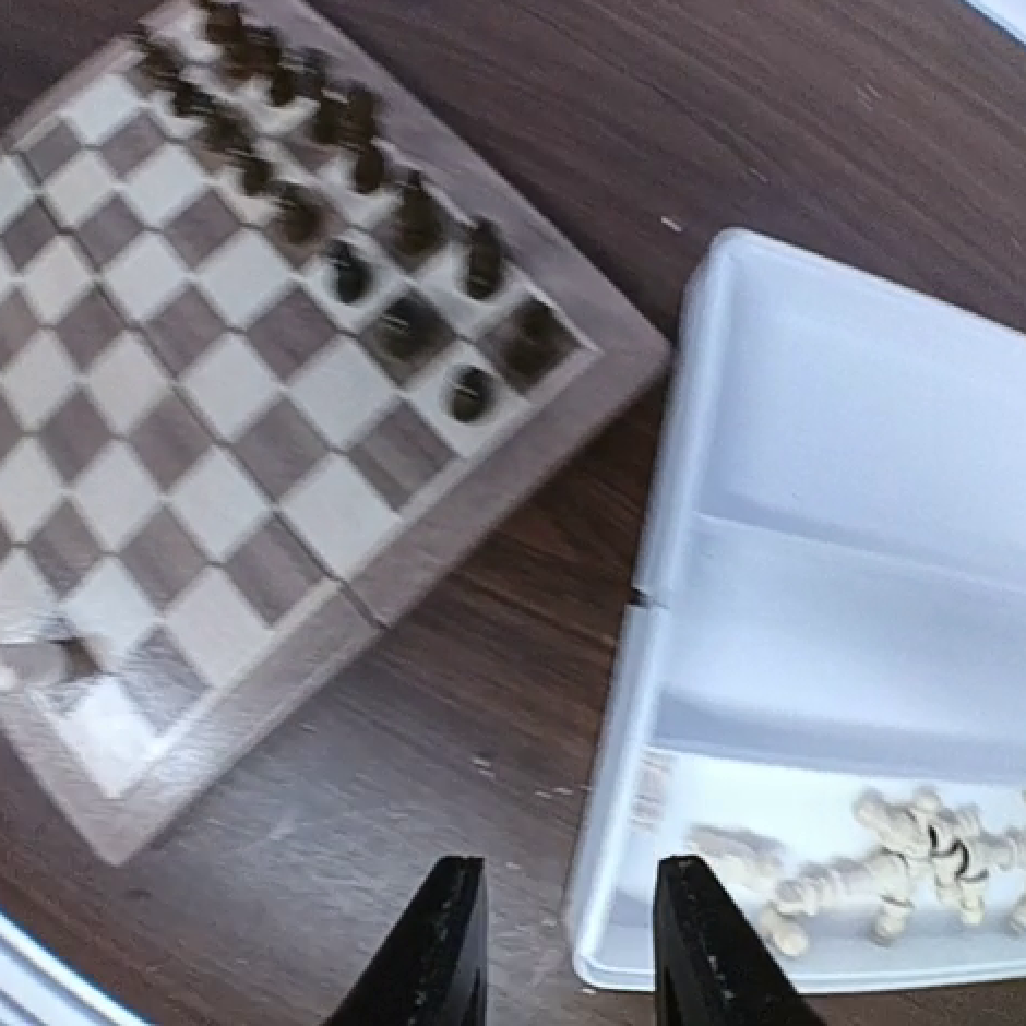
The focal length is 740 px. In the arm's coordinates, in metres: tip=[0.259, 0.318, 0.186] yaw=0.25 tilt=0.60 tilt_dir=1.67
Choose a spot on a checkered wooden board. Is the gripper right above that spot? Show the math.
Checkered wooden board: pixel (138, 442)
Spot straight below the gripper: (520, 730)
Gap right in the picture ~ -0.139 m
Gap up in the picture ~ 0.102 m
Picture right, in the arm's axes = (cos(yaw), sin(yaw)) = (cos(0.25), sin(0.25)) = (0.969, 0.247)
Picture up, in the arm's axes = (-sin(yaw), cos(yaw)) = (-0.247, 0.969)
Move = gap right * picture right + gap up * picture up = -0.139 * (0.969, 0.247) + 0.102 * (-0.247, 0.969) = (-0.160, 0.065) m
Target = tip + move = (0.259, 0.318) + (-0.160, 0.065) = (0.099, 0.383) m
Distance to move = sqrt((-0.160)**2 + 0.065**2) = 0.173 m
Lined up (within 0.02 m)? 0.173 >= 0.02, so no
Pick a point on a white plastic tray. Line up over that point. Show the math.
White plastic tray: pixel (913, 579)
Spot straight below the gripper: (520, 730)
Gap right in the picture ~ 0.164 m
Gap up in the picture ~ 0.052 m
Picture right, in the arm's axes = (cos(yaw), sin(yaw)) = (cos(0.25), sin(0.25)) = (0.969, 0.247)
Picture up, in the arm's axes = (-sin(yaw), cos(yaw)) = (-0.247, 0.969)
Move = gap right * picture right + gap up * picture up = 0.164 * (0.969, 0.247) + 0.052 * (-0.247, 0.969) = (0.146, 0.091) m
Target = tip + move = (0.259, 0.318) + (0.146, 0.091) = (0.405, 0.409) m
Distance to move = sqrt(0.146**2 + 0.091**2) = 0.172 m
Already lined up (within 0.02 m)? 0.172 >= 0.02, so no
